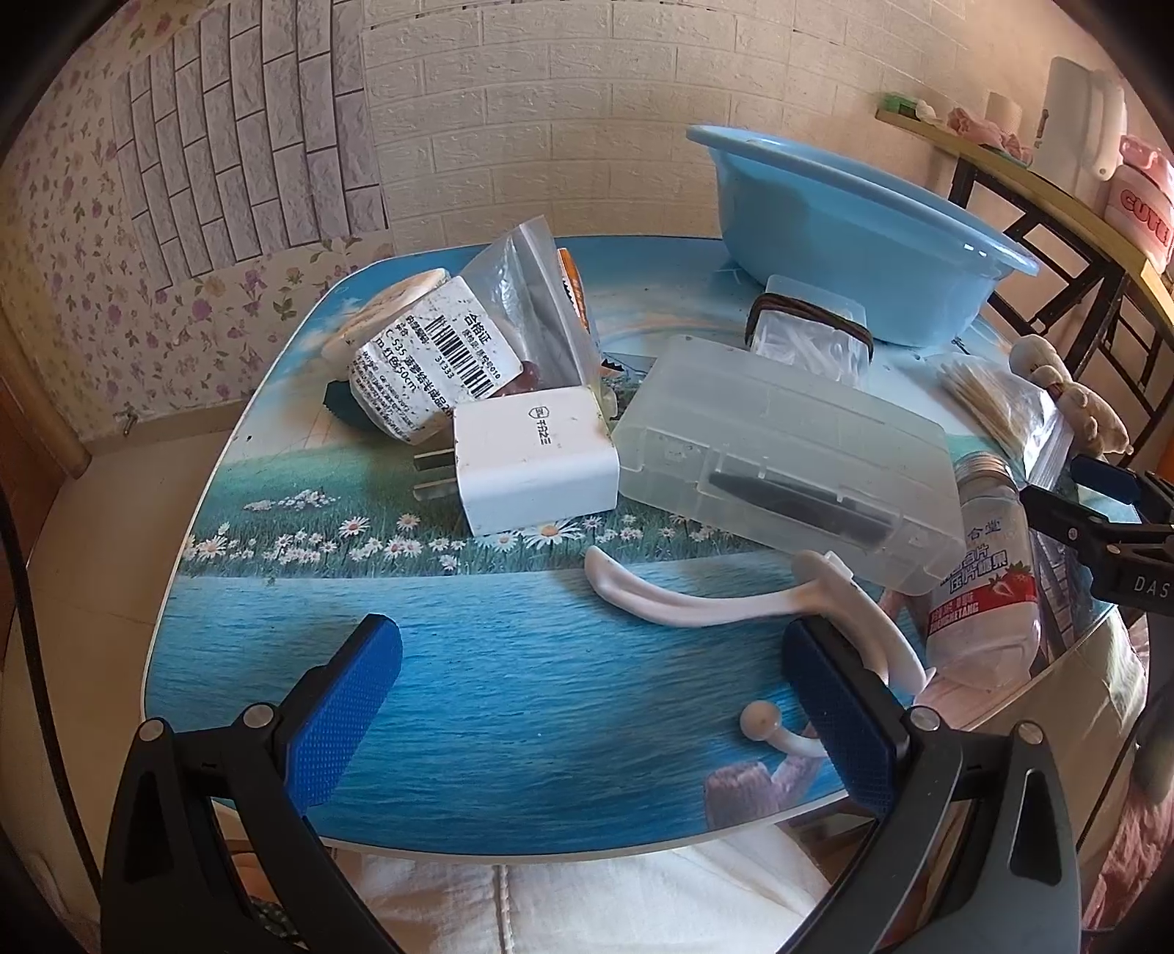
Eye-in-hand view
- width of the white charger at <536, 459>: 4.3 centimeters.
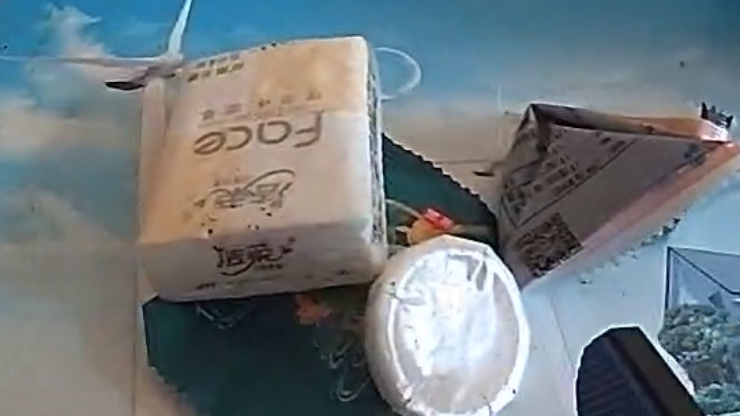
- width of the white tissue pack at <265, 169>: 5.1 centimeters.
